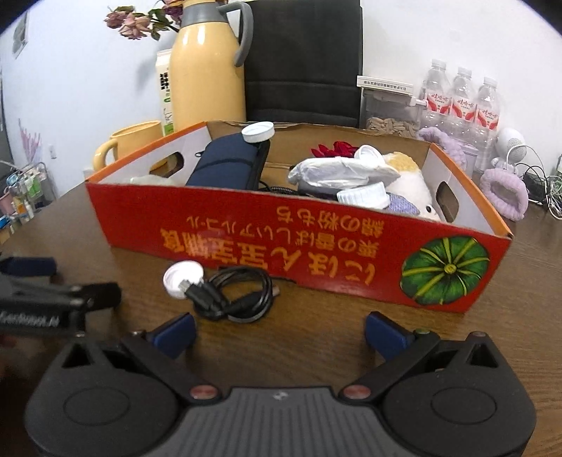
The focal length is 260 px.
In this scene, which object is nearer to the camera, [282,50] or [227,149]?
[227,149]

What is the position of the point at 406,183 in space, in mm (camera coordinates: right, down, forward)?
(115, -64, 215)

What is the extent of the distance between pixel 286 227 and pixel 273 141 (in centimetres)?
23.8

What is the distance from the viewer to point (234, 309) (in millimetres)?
151

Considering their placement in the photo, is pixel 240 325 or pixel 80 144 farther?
pixel 80 144

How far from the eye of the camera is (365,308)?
16.4 centimetres

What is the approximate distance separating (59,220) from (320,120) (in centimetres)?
48.1

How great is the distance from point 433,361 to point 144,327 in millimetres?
163

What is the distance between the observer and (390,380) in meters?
0.061

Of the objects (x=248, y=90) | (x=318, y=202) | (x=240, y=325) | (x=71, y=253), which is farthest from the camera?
(x=248, y=90)

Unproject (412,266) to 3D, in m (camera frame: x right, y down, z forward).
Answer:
(0.078, 0.008, 0.141)

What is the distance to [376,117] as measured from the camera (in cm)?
40.9

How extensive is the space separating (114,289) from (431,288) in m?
0.212

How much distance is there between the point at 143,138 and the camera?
1.132 ft

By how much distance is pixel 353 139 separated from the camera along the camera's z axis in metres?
0.305

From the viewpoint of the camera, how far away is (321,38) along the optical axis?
0.357m

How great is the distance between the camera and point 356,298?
17.1 centimetres

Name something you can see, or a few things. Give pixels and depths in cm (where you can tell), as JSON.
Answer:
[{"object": "coiled black cable", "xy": [239, 298]}, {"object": "navy pouch", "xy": [225, 165], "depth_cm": 20.4}, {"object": "red cardboard box", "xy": [245, 228], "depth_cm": 15.7}, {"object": "black paper bag", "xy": [306, 60], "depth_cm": 39.6}, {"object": "white lid", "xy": [183, 277], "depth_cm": 17.4}, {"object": "white plastic bag", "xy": [336, 172], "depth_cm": 18.6}]
